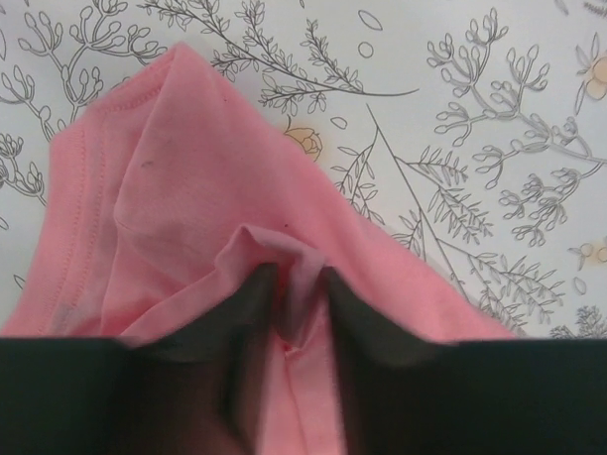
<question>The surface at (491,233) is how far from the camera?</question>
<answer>around 6.7in</answer>
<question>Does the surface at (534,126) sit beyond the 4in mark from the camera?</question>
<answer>yep</answer>
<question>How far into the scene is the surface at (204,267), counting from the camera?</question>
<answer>around 6.0in</answer>
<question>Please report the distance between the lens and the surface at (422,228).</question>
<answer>around 6.6in</answer>
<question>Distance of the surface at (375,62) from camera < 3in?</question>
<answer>nope</answer>
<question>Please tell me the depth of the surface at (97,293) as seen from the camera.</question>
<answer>around 6.1in</answer>
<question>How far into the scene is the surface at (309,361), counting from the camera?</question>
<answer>around 6.2in</answer>
